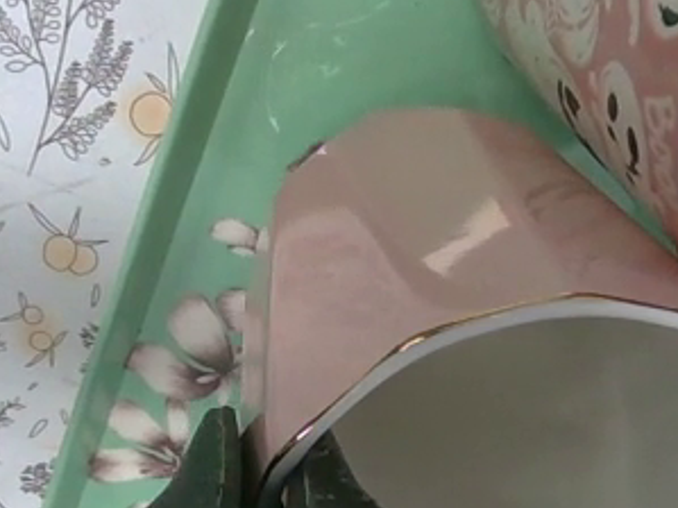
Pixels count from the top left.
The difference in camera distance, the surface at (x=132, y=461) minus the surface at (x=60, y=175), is 4 cm.
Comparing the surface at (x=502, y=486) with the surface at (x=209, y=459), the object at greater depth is the surface at (x=502, y=486).
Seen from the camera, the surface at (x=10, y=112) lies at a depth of 22 cm.
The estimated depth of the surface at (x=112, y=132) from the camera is 23 cm.
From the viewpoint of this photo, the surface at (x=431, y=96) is 23 cm away.
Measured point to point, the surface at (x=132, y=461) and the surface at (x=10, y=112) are 12 cm apart.
